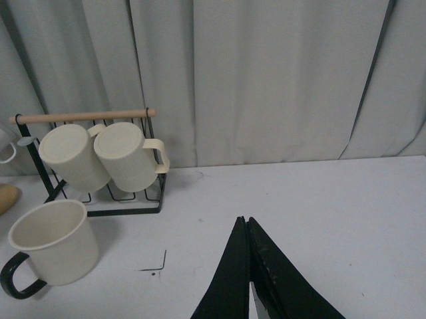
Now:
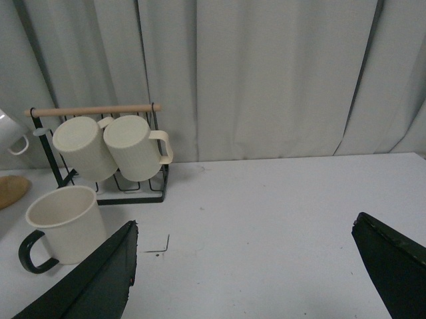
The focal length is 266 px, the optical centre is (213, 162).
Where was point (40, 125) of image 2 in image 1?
[27, 133]
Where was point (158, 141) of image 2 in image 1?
[154, 150]
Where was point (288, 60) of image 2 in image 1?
[292, 60]
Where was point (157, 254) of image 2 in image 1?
[153, 273]
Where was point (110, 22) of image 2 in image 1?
[100, 21]
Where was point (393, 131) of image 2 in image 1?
[403, 134]
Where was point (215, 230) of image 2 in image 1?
[215, 244]
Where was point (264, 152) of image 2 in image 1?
[266, 156]
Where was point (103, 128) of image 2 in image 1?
[94, 137]
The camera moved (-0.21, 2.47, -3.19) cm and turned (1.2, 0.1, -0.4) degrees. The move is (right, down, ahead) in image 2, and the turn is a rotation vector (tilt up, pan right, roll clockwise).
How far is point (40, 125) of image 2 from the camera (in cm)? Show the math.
Match in image 1: (27, 133)
Lens distortion: small
With the camera's turn undone = (27, 133) rotated by (-1.2, -0.1, 0.4) degrees = (27, 137)
Disparity in x = 27 - 40 = -13 px
Pixels from centre = 27 - 213 = -186 px
Depth = (focal length * move right - pixels from centre * move ahead) / disparity = (266 * (-0.21) - (-186) * (-3.19)) / (-13) = (-55.86 - 593.34) / (-13) = -649.2 / (-13) = 49.9 cm
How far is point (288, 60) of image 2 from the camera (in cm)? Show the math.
Match in image 1: (292, 60)
Lens distortion: small
With the camera's turn undone = (292, 60) rotated by (-1.2, -0.1, 0.4) degrees = (292, 67)
Disparity in y = 67 - 60 = 7 px, too small to triangulate
Depth by eye: about 50.9 cm
